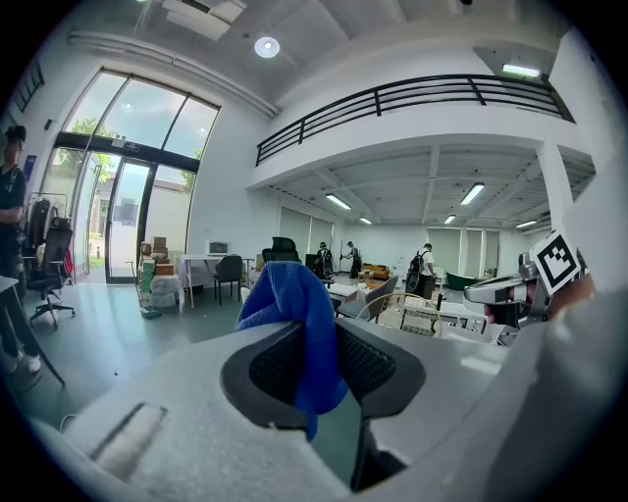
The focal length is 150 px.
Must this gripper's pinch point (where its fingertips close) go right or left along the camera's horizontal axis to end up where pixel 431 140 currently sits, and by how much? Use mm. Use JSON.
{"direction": "right", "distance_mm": 1288}

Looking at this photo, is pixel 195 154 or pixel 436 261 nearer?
pixel 195 154

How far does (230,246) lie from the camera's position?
8.024ft

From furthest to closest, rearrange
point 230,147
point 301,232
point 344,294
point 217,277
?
1. point 301,232
2. point 230,147
3. point 217,277
4. point 344,294

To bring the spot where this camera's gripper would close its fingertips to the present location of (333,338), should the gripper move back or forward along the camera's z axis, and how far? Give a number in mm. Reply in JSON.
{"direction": "back", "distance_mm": 22}

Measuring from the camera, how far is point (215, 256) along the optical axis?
2193 millimetres

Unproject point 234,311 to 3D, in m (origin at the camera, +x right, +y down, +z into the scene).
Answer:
(-1.198, 0.926, 1.918)

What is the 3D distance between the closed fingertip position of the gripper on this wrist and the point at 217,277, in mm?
2499

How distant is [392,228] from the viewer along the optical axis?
540.0 cm

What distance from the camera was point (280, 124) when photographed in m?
3.102

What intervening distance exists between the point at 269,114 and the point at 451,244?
7.615 meters

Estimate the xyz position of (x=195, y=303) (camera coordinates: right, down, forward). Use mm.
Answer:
(-1879, 866, 1872)

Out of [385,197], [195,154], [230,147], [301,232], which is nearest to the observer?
[195,154]

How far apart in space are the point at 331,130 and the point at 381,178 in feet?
4.874

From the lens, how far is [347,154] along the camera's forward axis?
181.3 cm

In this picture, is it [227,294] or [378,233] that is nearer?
[227,294]

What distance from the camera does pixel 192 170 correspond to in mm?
2442

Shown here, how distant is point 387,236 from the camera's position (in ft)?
17.927

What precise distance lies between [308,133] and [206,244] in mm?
2737

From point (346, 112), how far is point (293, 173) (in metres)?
1.408

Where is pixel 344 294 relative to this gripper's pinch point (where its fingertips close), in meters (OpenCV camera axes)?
(0.352, 0.523, 1.665)

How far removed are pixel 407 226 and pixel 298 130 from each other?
4.912m

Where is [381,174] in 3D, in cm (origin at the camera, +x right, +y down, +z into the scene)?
(128.6, -146.7, 261.1)

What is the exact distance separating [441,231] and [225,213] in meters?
7.168

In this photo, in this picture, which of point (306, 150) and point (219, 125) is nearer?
point (306, 150)

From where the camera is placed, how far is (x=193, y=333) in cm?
121.1

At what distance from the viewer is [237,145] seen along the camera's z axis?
296.5 cm
